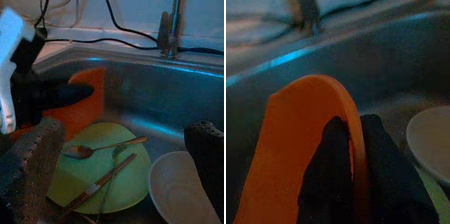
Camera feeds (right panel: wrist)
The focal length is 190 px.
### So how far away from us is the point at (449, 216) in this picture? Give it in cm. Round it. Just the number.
22

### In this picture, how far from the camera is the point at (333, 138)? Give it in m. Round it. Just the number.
0.07

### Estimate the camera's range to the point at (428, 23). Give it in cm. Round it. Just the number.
30

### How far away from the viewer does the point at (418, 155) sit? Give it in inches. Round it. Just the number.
11

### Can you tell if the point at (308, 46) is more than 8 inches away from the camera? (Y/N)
Y

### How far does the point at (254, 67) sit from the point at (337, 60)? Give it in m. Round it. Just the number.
0.13

